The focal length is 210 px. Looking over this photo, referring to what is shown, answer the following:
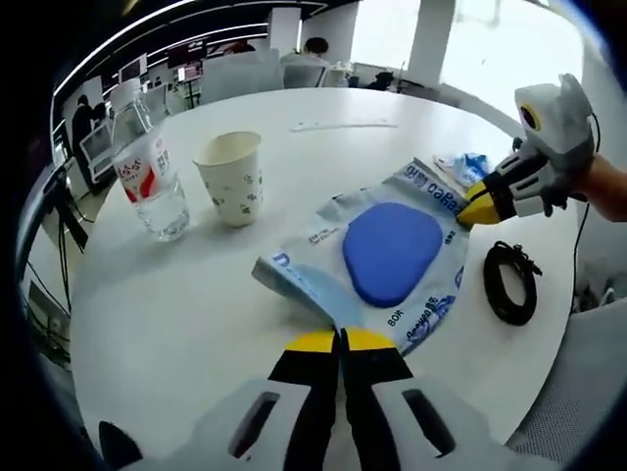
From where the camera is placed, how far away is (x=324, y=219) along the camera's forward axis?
16.8 cm

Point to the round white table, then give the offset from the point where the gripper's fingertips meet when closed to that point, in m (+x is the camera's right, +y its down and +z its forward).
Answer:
[176, 314], offset (-0.133, 0.012, 0.010)

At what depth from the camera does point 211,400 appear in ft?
0.32

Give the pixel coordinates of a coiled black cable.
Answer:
(509,283)

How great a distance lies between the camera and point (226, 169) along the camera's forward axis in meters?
0.14

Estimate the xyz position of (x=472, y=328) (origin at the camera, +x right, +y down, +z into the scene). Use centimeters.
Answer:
(12.9, 8.0, 14.8)

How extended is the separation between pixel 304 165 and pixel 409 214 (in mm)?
176

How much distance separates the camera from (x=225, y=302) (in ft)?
0.49

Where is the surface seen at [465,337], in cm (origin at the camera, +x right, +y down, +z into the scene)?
(11.9, 8.5, 14.3)

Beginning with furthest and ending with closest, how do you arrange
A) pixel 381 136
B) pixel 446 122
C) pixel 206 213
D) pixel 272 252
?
pixel 446 122
pixel 381 136
pixel 206 213
pixel 272 252

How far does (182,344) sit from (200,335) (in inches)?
0.80

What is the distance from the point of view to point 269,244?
7.55 inches

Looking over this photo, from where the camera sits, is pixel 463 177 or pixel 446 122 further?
pixel 446 122

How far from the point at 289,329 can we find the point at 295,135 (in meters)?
0.35

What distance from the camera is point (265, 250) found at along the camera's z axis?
187mm

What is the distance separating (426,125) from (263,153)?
519mm

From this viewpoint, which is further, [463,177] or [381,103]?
[381,103]

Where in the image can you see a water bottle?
(147,177)

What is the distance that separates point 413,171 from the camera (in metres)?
0.21

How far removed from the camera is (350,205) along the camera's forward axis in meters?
0.18

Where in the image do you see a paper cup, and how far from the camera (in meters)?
(230,177), 0.150 meters
